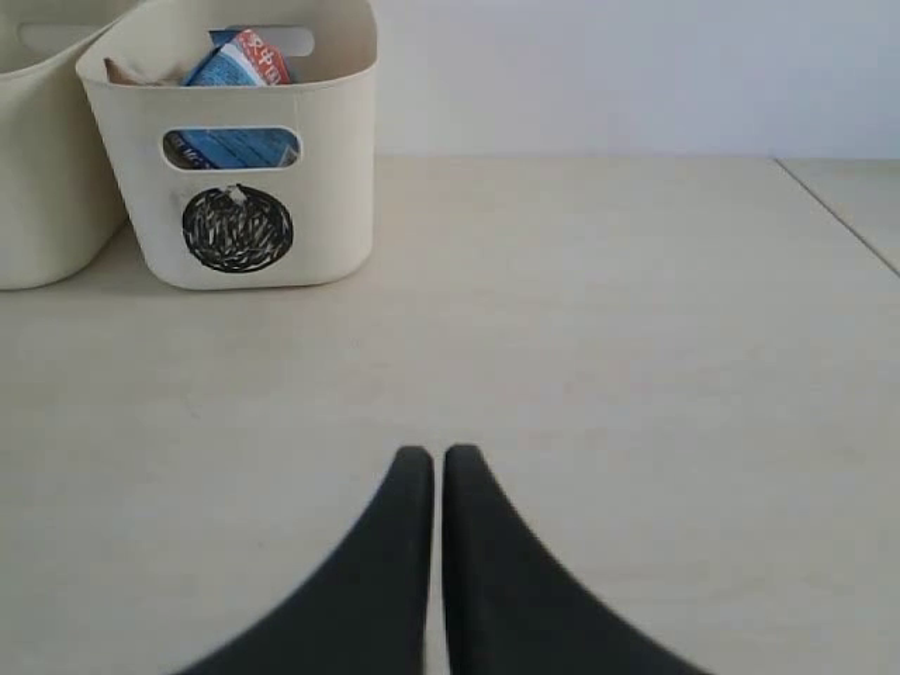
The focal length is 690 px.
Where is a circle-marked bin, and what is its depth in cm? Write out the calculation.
Location: (304, 211)
Edges: (106, 144), (373, 144)
Size in pixels = 373 - 106 = 267 px
Physical size ≈ 15.7 cm
Depth = focal length * physical size / size in pixels = 690 * 15.7 / 267 = 40.6 cm
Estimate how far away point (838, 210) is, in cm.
58.8
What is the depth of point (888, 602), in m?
0.292
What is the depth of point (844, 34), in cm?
59.8
